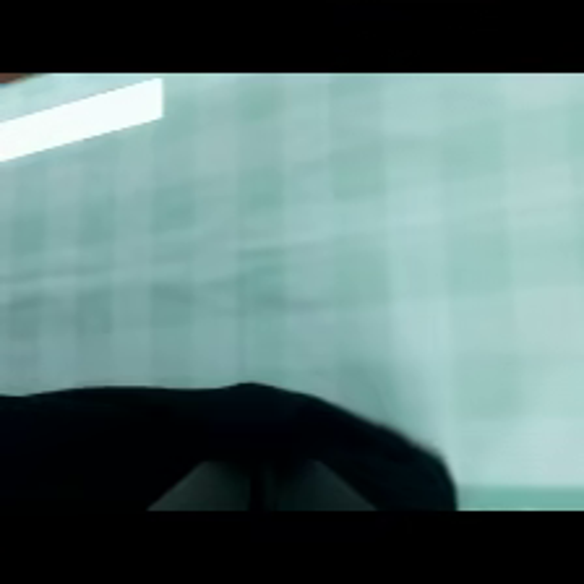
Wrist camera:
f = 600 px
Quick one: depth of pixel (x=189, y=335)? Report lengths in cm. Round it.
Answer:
Somewhere near 49 cm.
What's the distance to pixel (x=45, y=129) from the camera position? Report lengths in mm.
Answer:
Looks like 590 mm.
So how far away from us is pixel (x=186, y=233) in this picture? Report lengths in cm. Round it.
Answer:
About 51 cm from the camera.
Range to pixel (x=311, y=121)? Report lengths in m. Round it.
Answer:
The depth is 0.48 m.
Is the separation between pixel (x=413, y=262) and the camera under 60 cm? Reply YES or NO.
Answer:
YES.
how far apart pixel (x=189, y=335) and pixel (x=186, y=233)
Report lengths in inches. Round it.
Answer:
roughly 3 in
